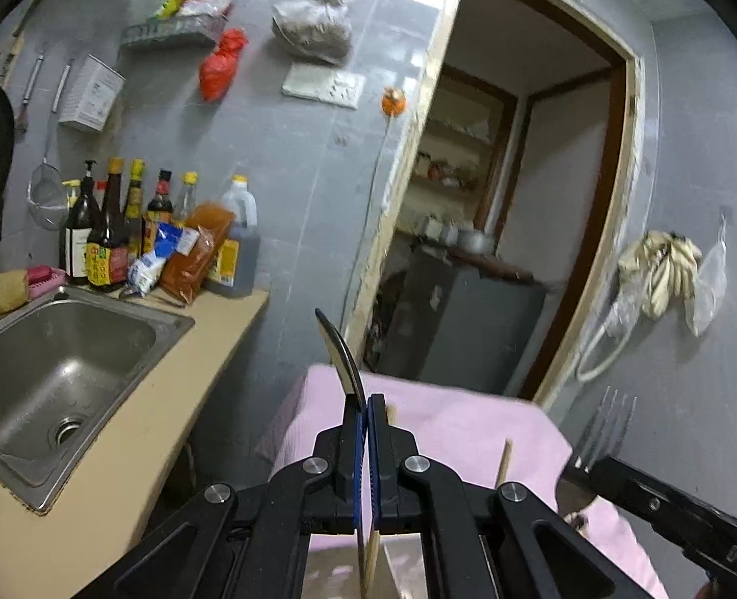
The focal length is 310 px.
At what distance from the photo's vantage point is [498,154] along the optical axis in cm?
180.5

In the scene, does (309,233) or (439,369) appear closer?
(309,233)

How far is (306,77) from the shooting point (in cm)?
56.4

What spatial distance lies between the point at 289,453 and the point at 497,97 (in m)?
2.300

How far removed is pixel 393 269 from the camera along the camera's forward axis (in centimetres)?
208.1

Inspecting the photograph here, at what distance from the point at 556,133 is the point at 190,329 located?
186.0 cm

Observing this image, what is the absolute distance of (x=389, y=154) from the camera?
0.655 meters

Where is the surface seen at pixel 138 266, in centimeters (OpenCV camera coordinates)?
(-47.0, -7.6, 51.6)

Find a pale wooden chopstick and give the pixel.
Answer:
(373, 549)

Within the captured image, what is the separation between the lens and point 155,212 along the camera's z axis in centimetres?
56.8

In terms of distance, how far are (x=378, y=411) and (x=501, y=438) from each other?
16.07 inches

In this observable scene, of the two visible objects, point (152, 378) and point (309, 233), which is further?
point (309, 233)

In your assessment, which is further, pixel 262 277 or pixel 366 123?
pixel 262 277

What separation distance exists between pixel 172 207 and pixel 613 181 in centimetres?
129.0

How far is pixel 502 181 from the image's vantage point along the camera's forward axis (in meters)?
1.831

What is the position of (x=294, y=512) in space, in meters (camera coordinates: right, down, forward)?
(-0.017, 0.048, 0.058)

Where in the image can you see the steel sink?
[52, 355]

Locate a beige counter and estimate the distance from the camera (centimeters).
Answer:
(129, 457), 20.3 centimeters

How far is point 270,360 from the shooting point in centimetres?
77.6

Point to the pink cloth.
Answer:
[450,426]

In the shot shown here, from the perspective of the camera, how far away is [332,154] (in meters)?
0.639

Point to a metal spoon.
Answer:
(340, 355)
